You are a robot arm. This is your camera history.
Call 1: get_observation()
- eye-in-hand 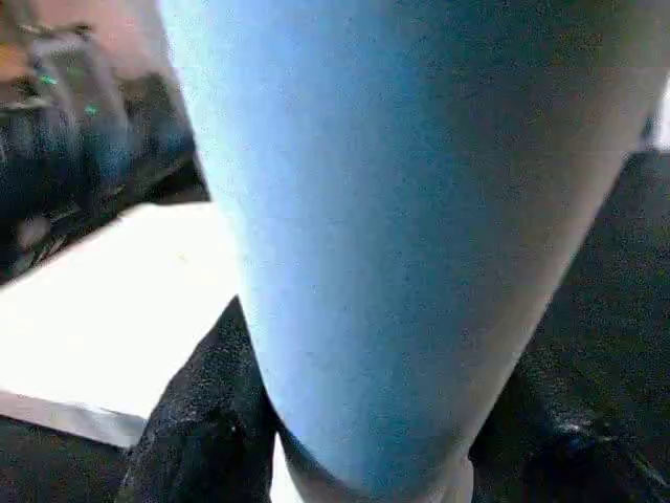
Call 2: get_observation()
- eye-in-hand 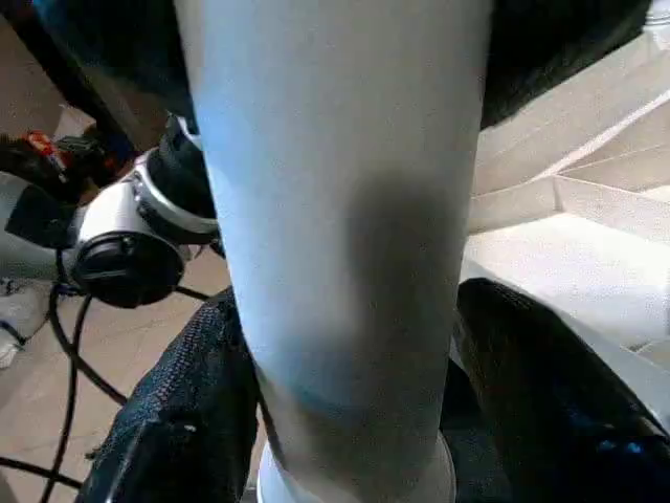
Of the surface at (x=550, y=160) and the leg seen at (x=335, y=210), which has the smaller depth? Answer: The leg seen at (x=335, y=210)
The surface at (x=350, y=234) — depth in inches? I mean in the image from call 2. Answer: Approximately 2.3 inches
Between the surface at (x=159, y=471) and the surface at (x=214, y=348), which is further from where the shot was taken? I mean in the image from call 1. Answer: The surface at (x=214, y=348)
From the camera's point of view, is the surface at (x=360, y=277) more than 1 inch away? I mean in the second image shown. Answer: Yes
